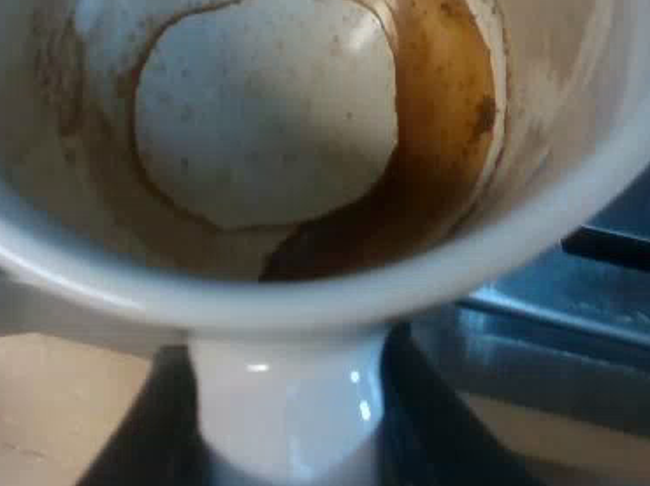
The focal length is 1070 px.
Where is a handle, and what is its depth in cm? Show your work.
Pixel: (290, 409)
Endpoints: (209, 451), (376, 451)
Size in pixels = 376 − 209 = 167 px
True size ≈ 1.5 cm
Distance from the camera = focal length × true size ÷ size in pixels = 1070 × 1.5 ÷ 167 = 9.6 cm
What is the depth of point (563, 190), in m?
0.090
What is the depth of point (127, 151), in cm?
16.7
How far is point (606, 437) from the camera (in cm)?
18.6
